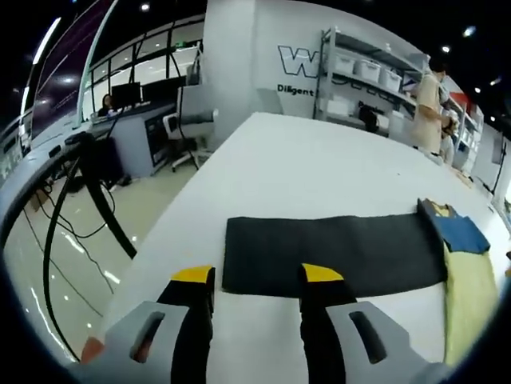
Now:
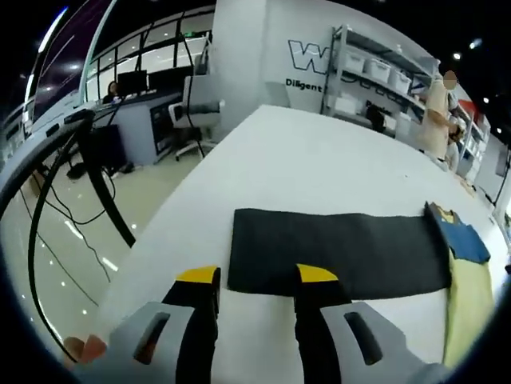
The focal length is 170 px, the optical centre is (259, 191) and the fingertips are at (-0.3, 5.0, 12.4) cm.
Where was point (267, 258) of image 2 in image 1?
[260, 262]
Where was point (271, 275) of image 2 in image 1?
[264, 278]
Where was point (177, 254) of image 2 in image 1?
[175, 263]
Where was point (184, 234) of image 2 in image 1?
[181, 244]
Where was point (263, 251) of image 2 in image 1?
[257, 256]
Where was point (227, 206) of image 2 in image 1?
[221, 214]
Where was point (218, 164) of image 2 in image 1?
[213, 173]
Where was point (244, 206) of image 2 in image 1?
[237, 214]
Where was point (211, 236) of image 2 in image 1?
[206, 244]
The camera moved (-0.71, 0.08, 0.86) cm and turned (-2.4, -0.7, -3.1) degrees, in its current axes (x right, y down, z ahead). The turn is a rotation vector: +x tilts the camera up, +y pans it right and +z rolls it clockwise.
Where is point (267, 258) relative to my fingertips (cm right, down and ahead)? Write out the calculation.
Same point in image 1: (260, 262)
Lens distortion: small
Without the rotation = (260, 262) rotated by (2.4, 0.7, 3.1) degrees = (258, 254)
Disparity in x = 258 - 267 = -9 px, too small to triangulate
Depth ~ 14.3 cm
Right of the camera ~ 0.7 cm
Down from the camera ~ 5.9 cm
From the fingertips = (right, down, depth) - fingertips = (0.7, 5.9, 14.3) - (-0.3, 5.0, 12.4) = (1.0, 0.9, 1.9) cm
Is that point where the fingertips would close? no
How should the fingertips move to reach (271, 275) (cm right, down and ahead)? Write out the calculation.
Same point in image 1: (264, 278)
Lens distortion: small
Without the rotation = (264, 278) rotated by (2.4, 0.7, 3.1) degrees = (262, 269)
Disparity in x = 262 - 271 = -9 px, too small to triangulate
Depth ~ 12.9 cm
Right of the camera ~ 1.0 cm
Down from the camera ~ 6.9 cm
From the fingertips = (right, down, depth) - fingertips = (1.0, 6.9, 12.9) - (-0.3, 5.0, 12.4) = (1.3, 1.9, 0.5) cm
Is that point where the fingertips would close? no
